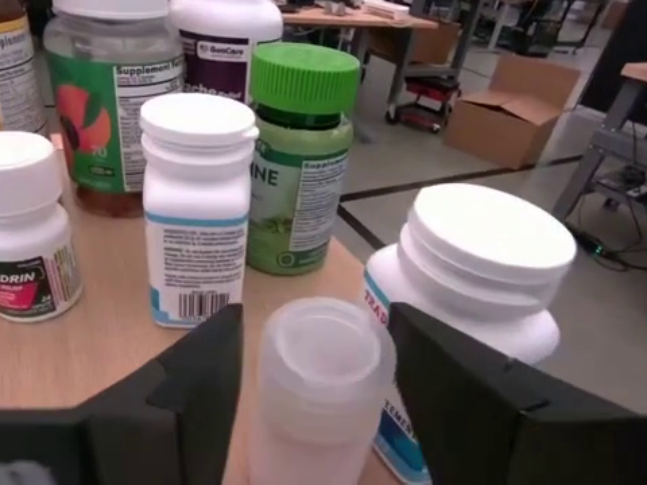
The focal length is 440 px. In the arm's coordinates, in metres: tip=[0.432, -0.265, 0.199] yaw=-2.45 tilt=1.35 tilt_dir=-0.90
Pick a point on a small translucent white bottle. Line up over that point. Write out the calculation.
Small translucent white bottle: at (318, 391)
Going straight down, the gripper lands at: (286, 454)
Gap right in the picture ≈ -0.001 m
Gap up in the picture ≈ -0.024 m, after correcting for the viewing angle (in raw pixels, the point is above the landing spot)
Picture right, in the arm's axes = (cos(yaw), sin(yaw)) = (cos(-2.45), sin(-2.45)) = (-0.770, -0.638)
Picture up, in the arm's axes = (-sin(yaw), cos(yaw)) = (0.638, -0.770)
Move = gap right × picture right + gap up × picture up = -0.001 × (-0.770, -0.638) + (-0.024) × (0.638, -0.770) = (-0.015, 0.019) m
Target = tip + move = (0.432, -0.265) + (-0.015, 0.019) = (0.417, -0.246) m
Distance to move = √((-0.015)² + 0.019²) = 0.024 m
Already lined up (within 0.02 m)? 0.024 ≥ 0.02, so no
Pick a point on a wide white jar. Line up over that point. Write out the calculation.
Wide white jar: at (473, 310)
Going straight down, the gripper lands at: (286, 454)
Gap right in the picture ≈ 0.036 m
Gap up in the picture ≈ -0.004 m
Picture right, in the arm's axes = (cos(yaw), sin(yaw)) = (cos(-2.45), sin(-2.45)) = (-0.770, -0.638)
Picture up, in the arm's axes = (-sin(yaw), cos(yaw)) = (0.638, -0.770)
Move = gap right × picture right + gap up × picture up = 0.036 × (-0.770, -0.638) + (-0.004) × (0.638, -0.770) = (-0.030, -0.020) m
Target = tip + move = (0.432, -0.265) + (-0.030, -0.020) = (0.402, -0.285) m
Distance to move = √((-0.030)² + (-0.020)²) = 0.036 m
Already lined up (within 0.02 m)? 0.036 ≥ 0.02, so no
